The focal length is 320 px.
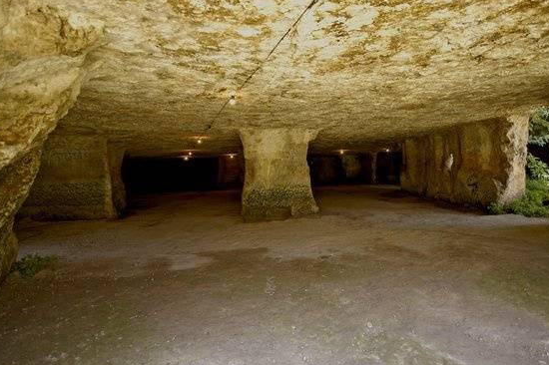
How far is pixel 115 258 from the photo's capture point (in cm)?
619

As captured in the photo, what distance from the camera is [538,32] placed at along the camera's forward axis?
3346 mm

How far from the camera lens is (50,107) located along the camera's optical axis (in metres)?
3.74

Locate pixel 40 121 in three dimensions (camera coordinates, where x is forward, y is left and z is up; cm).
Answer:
(372, 261, 69)

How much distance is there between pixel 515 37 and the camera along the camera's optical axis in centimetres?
343

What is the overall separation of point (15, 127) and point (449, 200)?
11.9m

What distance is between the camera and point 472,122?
31.1ft

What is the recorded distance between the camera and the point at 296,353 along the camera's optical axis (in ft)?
9.53

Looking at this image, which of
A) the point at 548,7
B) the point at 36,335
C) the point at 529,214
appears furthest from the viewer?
the point at 529,214

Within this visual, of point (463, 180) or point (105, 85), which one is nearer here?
point (105, 85)

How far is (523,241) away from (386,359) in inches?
190

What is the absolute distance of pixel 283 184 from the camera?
9779 mm

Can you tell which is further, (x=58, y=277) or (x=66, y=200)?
(x=66, y=200)

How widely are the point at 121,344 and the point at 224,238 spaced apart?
4338 millimetres

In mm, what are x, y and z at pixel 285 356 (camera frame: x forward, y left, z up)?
(2876, -107, -1523)

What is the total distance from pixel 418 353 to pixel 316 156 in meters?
19.4

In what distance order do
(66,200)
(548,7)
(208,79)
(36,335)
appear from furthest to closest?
(66,200) → (208,79) → (36,335) → (548,7)

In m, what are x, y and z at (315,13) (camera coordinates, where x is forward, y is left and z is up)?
(2.87, -0.38, 1.55)

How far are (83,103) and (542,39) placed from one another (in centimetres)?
695

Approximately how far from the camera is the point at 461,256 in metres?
5.12

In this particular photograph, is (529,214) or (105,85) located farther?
(529,214)

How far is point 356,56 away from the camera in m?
3.88

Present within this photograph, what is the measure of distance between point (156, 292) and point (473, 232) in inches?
247
